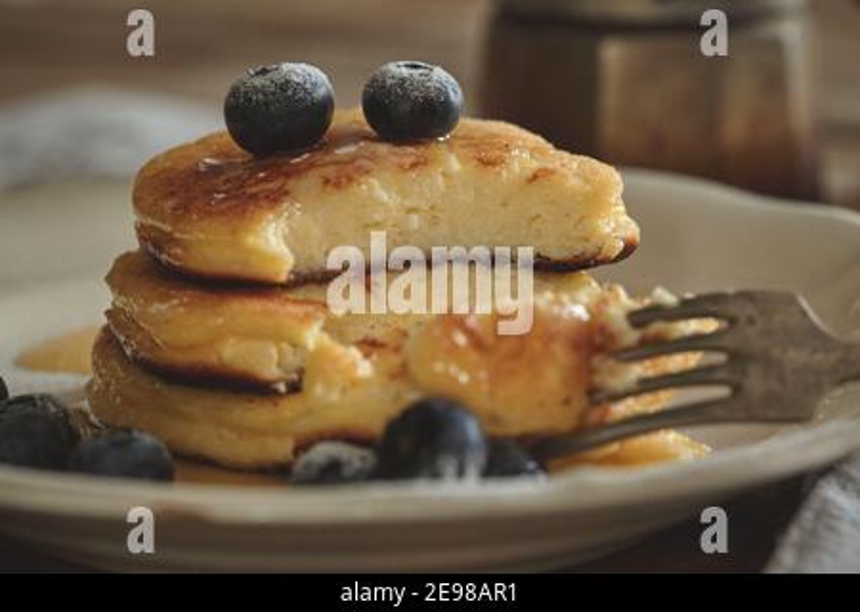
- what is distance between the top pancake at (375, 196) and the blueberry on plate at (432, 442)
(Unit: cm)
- That's roughly 5.8 cm.
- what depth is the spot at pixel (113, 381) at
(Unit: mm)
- It's about 363 mm away.
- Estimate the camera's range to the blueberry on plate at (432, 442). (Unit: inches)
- Somewhere near 12.1 in.
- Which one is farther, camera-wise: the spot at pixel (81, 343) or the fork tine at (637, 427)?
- That's the spot at pixel (81, 343).
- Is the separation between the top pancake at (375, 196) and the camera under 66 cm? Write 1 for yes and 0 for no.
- 1
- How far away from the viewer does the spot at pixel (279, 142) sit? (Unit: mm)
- 361 mm or so.
